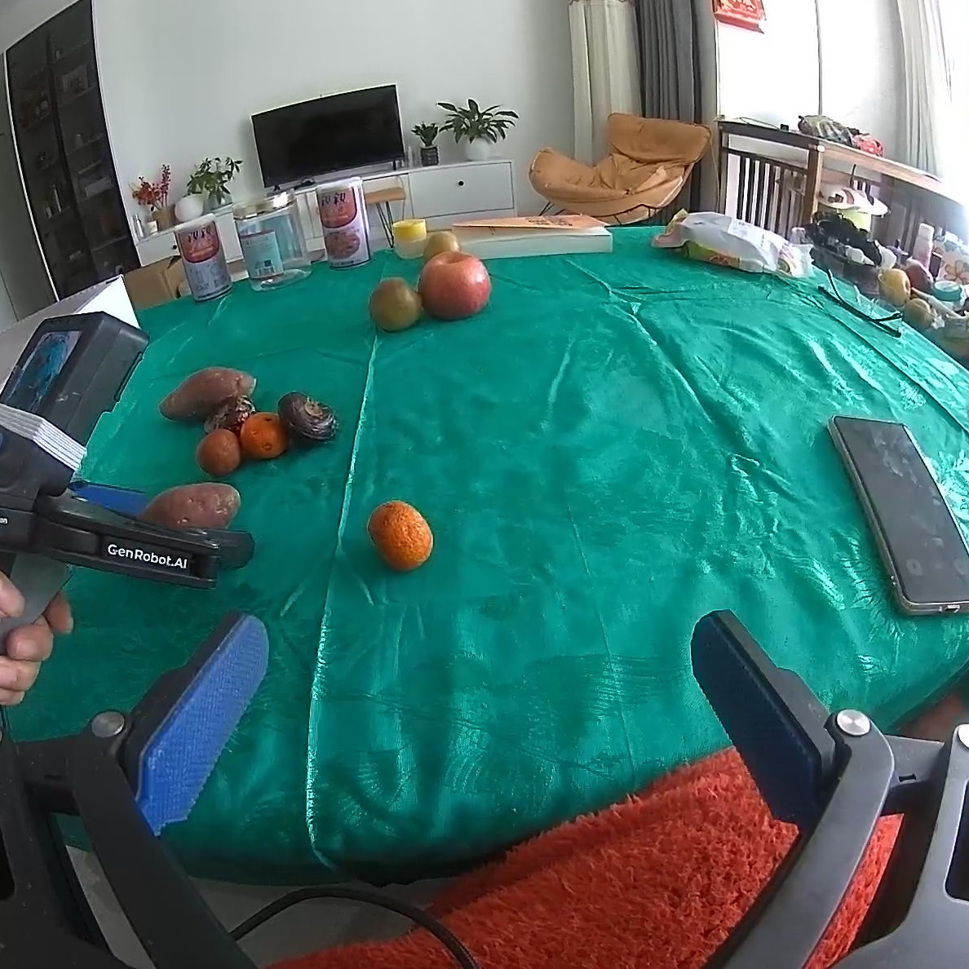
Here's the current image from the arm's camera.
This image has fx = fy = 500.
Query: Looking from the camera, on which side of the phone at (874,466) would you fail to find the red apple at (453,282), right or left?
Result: right
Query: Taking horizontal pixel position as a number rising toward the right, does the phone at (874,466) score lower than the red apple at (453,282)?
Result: no
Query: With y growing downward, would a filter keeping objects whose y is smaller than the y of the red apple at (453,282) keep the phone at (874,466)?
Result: no
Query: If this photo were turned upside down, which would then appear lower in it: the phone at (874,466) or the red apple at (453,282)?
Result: the red apple
